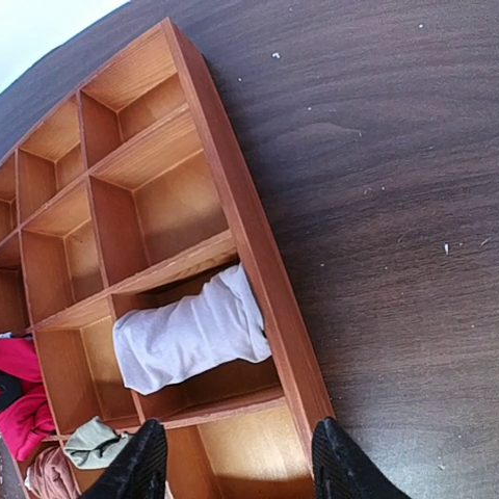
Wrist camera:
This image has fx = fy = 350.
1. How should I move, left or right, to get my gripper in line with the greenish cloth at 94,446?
left
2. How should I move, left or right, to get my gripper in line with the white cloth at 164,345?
left
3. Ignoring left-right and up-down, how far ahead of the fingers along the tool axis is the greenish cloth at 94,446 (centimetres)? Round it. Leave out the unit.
5
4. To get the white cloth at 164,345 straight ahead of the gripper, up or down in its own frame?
down
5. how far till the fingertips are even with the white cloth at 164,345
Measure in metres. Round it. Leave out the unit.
0.08
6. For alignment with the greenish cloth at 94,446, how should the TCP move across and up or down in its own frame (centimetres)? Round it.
9 left; 9 down
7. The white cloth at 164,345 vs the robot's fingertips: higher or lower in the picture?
higher
